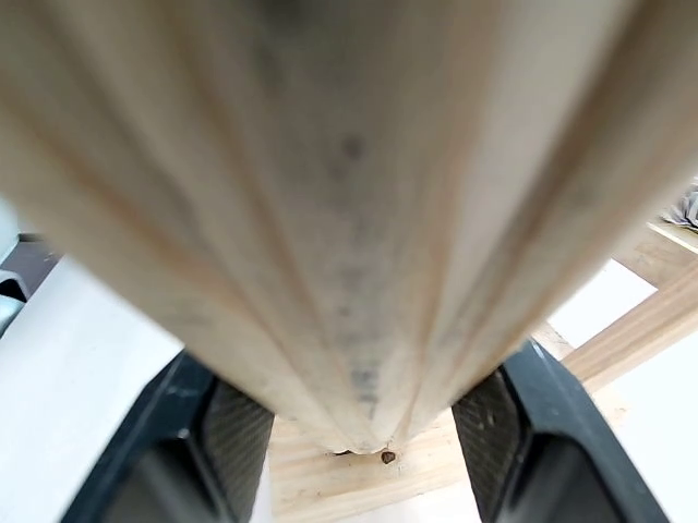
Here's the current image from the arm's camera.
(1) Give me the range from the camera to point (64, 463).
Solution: Around 6.9 in.
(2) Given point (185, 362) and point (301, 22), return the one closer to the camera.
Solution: Point (301, 22), by the look of it.
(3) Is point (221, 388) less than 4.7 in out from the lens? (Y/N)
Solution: Y.
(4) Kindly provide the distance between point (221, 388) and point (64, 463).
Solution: Roughly 7.5 in in a straight line.
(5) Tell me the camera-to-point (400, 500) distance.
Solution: It's roughly 5.9 in from the lens.
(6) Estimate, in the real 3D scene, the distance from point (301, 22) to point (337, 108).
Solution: approx 0.3 in
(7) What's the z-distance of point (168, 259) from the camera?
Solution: It's 1.6 in away.
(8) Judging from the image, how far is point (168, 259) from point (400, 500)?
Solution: Looks like 6.1 in.
